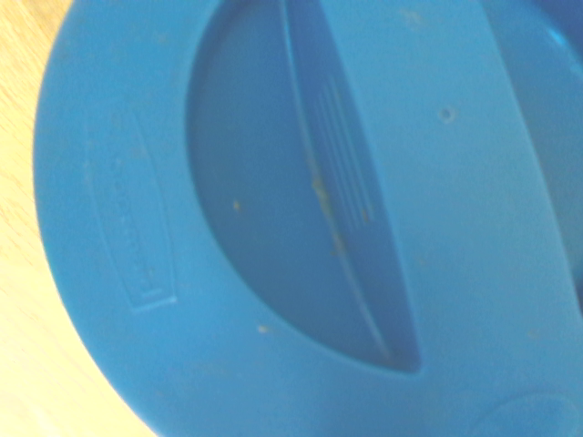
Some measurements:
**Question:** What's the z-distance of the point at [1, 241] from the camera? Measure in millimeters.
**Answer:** 322 mm

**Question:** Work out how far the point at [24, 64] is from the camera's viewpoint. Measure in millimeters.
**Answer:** 271 mm

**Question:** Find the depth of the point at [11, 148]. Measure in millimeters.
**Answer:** 293 mm

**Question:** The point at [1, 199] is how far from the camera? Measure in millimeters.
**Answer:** 307 mm

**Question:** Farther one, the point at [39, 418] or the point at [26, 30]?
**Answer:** the point at [39, 418]

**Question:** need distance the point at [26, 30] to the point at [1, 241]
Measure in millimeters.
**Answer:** 126 mm

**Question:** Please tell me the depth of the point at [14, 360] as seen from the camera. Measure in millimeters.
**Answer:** 376 mm

